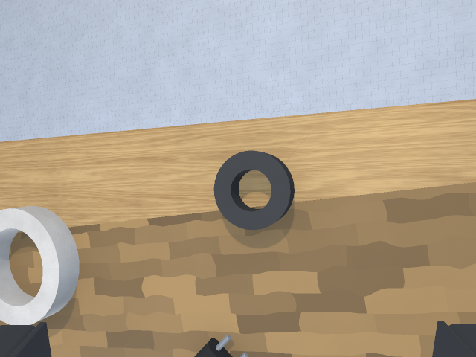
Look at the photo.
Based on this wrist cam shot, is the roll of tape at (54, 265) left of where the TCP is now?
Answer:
Yes
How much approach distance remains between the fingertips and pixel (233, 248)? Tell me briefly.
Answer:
177 mm from the fingertips.
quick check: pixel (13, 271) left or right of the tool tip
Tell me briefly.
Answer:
Confirmed: left.
